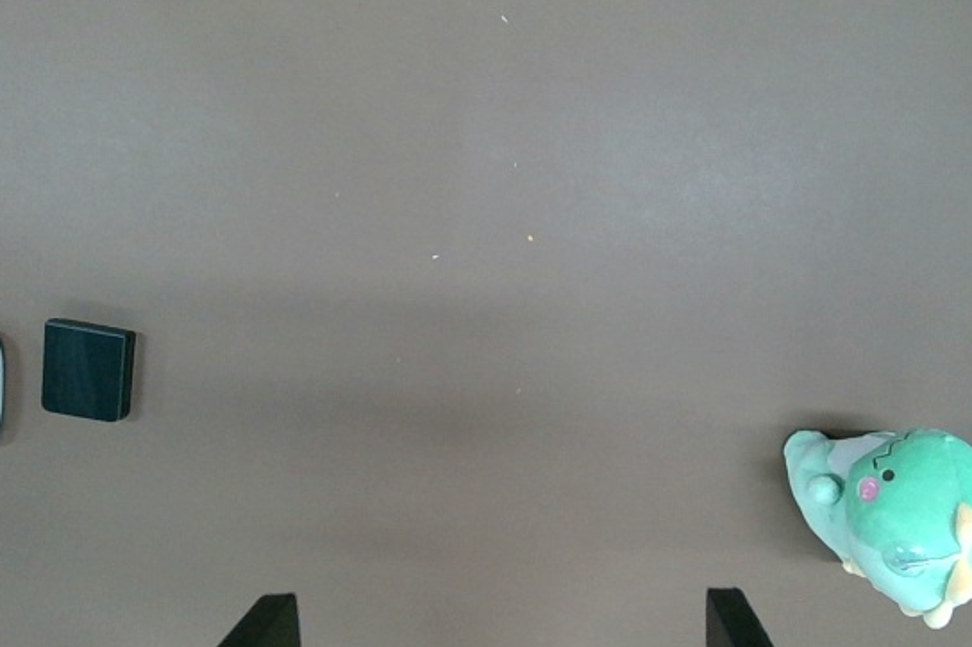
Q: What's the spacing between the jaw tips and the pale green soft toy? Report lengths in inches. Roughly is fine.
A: 15
